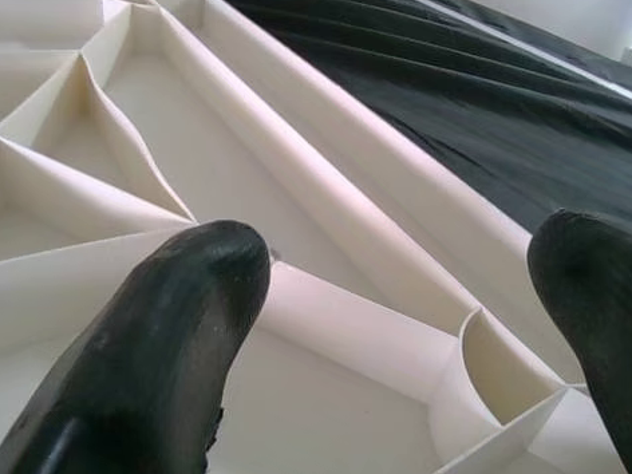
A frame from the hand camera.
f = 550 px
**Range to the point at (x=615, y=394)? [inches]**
2.9 in

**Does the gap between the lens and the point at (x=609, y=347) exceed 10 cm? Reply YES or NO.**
NO

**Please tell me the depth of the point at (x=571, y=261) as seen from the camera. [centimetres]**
8.4 cm

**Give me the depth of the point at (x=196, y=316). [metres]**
0.070 m

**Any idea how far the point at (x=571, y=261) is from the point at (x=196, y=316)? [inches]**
2.3 in

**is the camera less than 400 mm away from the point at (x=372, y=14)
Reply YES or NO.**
NO

